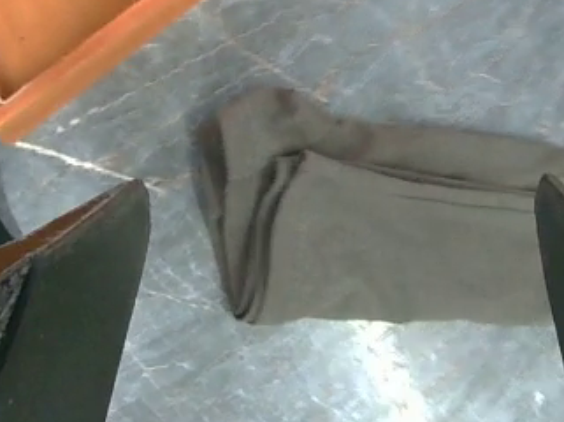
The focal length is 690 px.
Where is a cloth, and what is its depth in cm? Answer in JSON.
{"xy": [336, 217], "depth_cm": 32.5}
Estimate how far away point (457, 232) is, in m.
0.354
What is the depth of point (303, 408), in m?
0.319
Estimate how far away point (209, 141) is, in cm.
32.1
